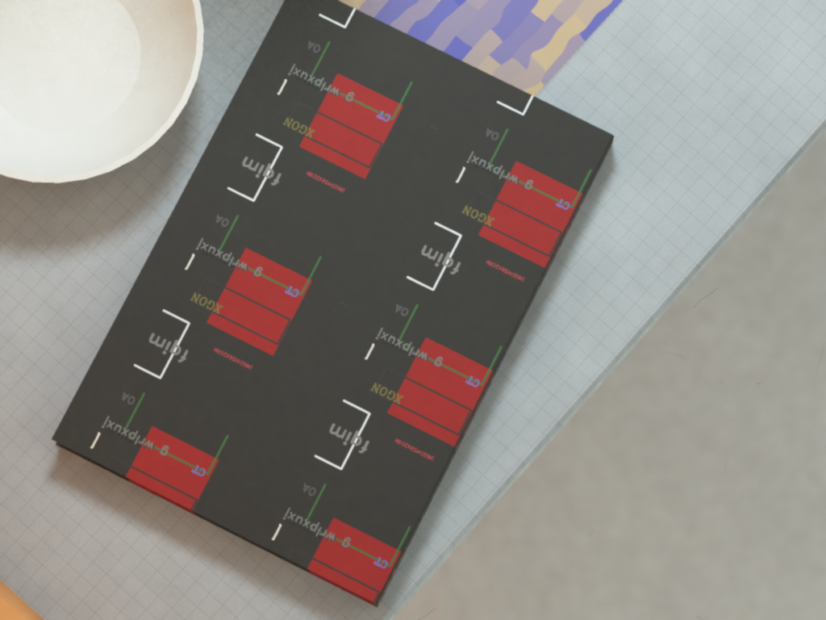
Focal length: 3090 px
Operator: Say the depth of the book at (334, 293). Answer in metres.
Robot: In this image, the depth of the book at (334, 293) is roughly 1.45m.
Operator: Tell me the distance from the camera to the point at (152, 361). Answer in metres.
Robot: Looking through the camera, the point at (152, 361) is about 1.44m away.
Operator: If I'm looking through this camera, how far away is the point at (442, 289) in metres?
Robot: The point at (442, 289) has a depth from the camera of 1.45m.
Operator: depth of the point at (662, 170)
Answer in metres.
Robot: The distance from the camera to the point at (662, 170) is 1.48m.
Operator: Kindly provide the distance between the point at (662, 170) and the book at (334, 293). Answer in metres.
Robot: The estimated distance from the book at (334, 293) to the point at (662, 170) is 0.17m.
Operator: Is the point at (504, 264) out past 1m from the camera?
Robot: yes
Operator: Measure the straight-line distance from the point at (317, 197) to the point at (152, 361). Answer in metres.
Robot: The point at (152, 361) lies at a distance from the point at (317, 197) of about 0.11m.
